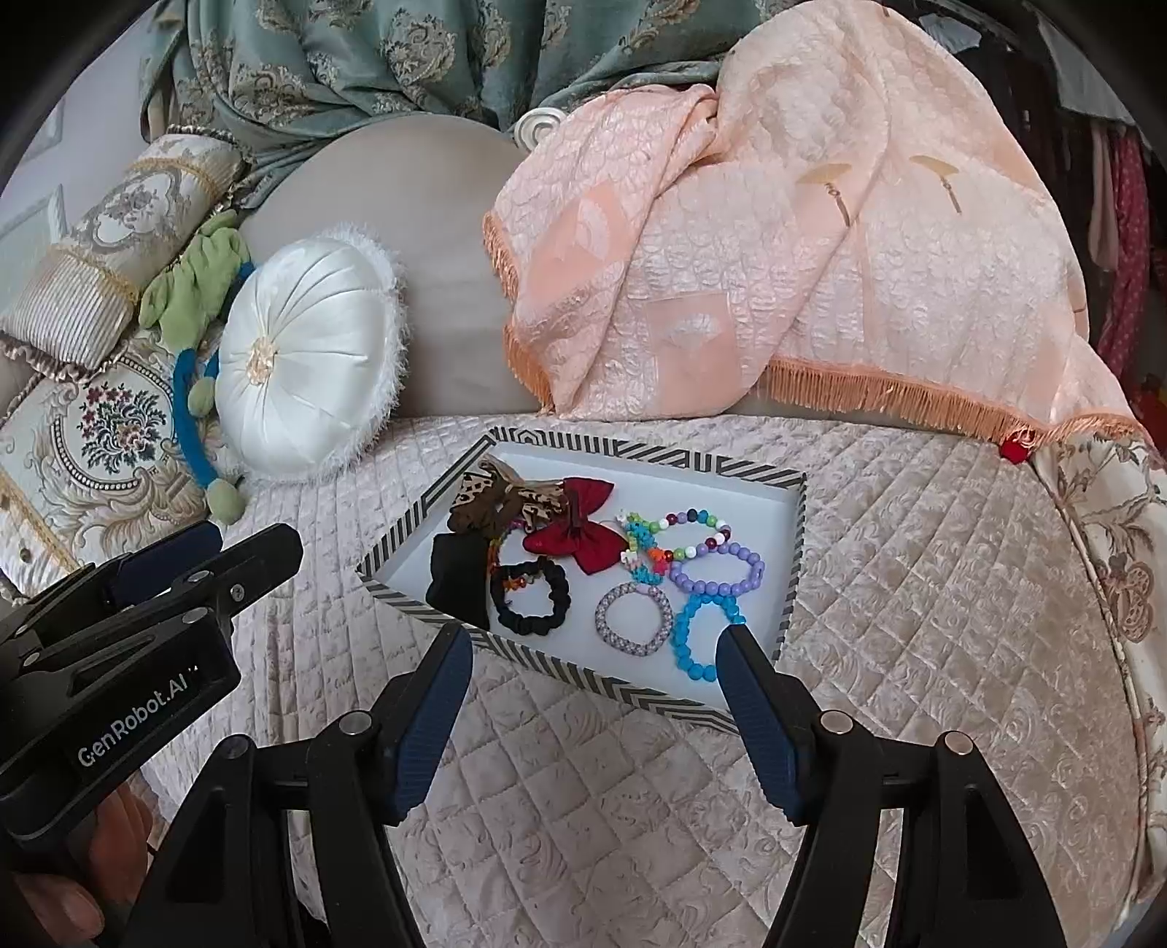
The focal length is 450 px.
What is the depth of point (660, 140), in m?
0.378
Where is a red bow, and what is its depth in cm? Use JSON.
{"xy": [597, 548], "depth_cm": 36.1}
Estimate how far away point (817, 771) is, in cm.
6.4
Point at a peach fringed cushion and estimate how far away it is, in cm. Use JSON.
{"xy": [836, 228], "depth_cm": 33.9}
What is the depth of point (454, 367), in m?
0.610
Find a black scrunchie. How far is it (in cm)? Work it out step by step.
Pixel: (520, 623)
Endpoints: (495, 606), (568, 590)
Span in the image = sqrt((568 - 495)^2 + (606 - 590)^2) = 75 px
Real span ≈ 5.8 cm
Depth = focal length * real span / span in the image = 450 * 5.8 / 75 = 34.8 cm
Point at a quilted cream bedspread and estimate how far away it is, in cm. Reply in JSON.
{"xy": [577, 817], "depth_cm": 21.4}
